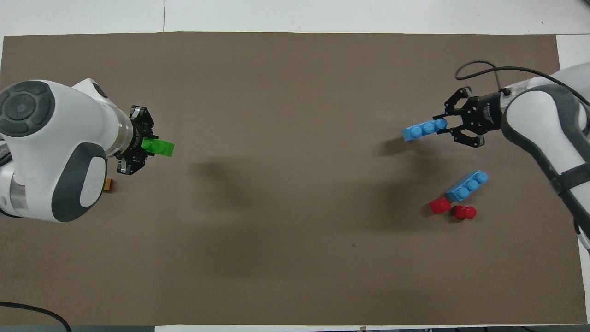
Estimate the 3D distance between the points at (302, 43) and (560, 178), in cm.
69.0
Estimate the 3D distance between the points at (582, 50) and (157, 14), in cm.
120.9
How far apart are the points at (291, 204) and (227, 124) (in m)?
0.282
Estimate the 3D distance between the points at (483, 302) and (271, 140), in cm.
69.7
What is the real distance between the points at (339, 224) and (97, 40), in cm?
86.2
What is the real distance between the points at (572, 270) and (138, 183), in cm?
116.8
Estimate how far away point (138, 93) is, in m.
0.880
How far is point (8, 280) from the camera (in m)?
0.815
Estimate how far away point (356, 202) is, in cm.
84.8
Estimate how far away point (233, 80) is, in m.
0.888
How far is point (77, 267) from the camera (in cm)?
82.0
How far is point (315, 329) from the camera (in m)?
0.813
